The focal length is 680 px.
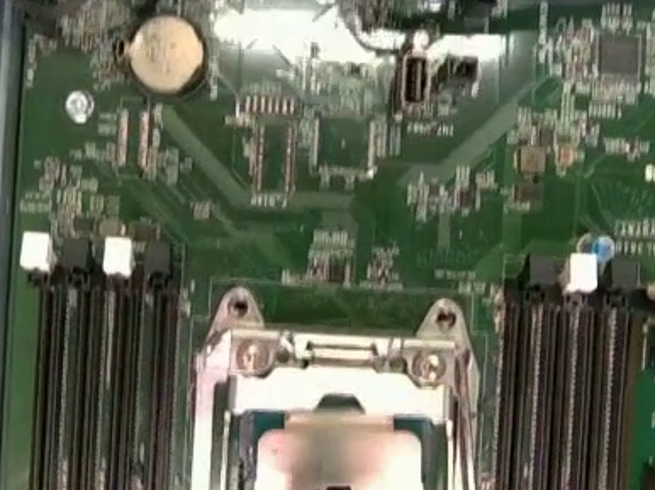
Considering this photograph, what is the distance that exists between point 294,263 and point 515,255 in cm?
6.0

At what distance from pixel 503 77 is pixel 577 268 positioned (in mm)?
56

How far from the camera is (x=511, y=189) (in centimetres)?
18.6

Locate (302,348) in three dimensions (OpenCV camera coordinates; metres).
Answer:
(-0.007, 0.027, 0.176)

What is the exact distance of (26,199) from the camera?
17.8 cm

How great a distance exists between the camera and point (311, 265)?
0.182 meters

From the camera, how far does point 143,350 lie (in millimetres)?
177

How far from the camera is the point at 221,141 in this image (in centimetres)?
18.1

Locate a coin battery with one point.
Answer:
(167, 53)

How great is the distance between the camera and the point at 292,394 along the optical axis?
17.5 centimetres

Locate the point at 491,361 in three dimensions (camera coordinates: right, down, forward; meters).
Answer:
(0.044, 0.031, 0.184)

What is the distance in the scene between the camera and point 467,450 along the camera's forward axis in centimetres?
18.1

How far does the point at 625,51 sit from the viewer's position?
18.9cm

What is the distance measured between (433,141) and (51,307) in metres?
0.112

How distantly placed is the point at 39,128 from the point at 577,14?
0.492 feet

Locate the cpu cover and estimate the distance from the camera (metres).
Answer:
(330, 360), 0.177 metres
